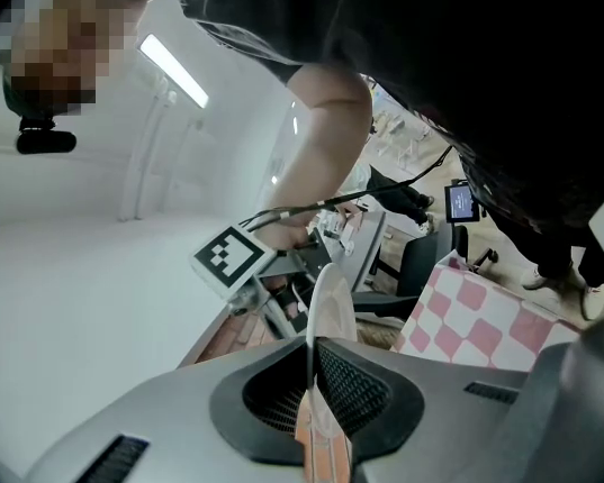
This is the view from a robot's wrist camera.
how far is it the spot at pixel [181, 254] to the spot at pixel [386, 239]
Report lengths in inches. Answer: Approximately 91.6 inches
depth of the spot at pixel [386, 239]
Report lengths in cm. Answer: Approximately 222.7 centimeters
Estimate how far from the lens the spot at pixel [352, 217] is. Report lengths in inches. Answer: Approximately 65.5 inches
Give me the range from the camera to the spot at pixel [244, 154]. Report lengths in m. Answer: Approximately 2.670 meters
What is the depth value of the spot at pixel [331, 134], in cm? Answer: Approximately 22.3 centimeters
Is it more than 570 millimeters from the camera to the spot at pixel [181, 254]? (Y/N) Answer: Y
